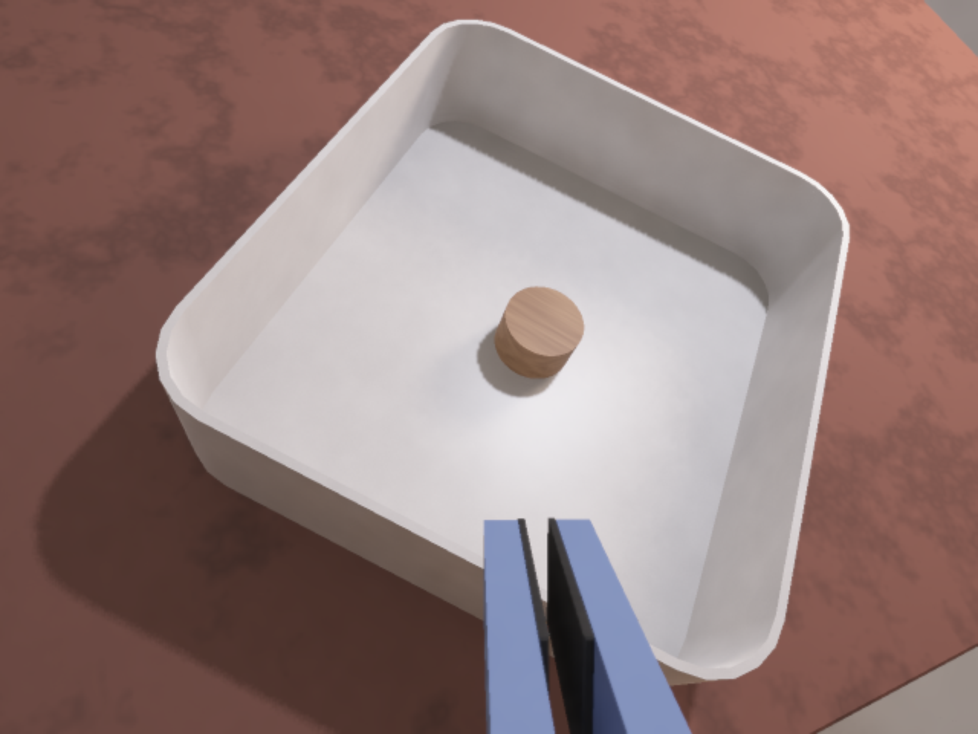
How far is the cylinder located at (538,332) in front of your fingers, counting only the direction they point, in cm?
24.1 cm
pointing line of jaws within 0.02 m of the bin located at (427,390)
no
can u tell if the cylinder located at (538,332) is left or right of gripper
right
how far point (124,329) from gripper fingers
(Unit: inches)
11.7 in
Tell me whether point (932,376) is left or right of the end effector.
right
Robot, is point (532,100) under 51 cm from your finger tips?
yes
